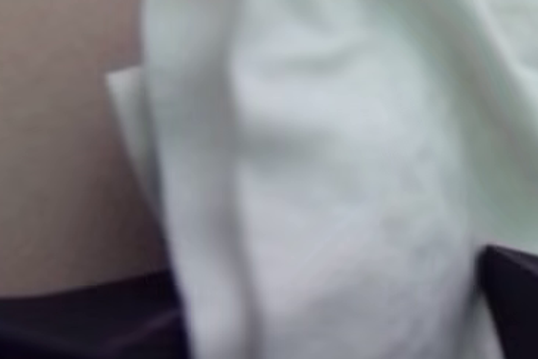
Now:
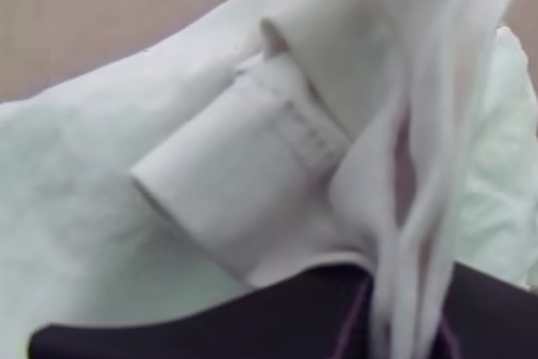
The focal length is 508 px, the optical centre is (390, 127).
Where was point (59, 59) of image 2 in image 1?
out of view
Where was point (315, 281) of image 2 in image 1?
on the gripper
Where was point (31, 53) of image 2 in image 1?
out of view
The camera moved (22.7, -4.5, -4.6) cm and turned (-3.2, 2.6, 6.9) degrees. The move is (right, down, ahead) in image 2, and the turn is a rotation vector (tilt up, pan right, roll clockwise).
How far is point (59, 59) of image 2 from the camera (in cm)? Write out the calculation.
In image 1: out of view, so can't triangulate
Estimated depth ≈ 23.4 cm
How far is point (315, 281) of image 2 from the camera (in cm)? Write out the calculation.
In image 1: it moves with the camera, so can't triangulate
Estimated depth ≈ 8.1 cm
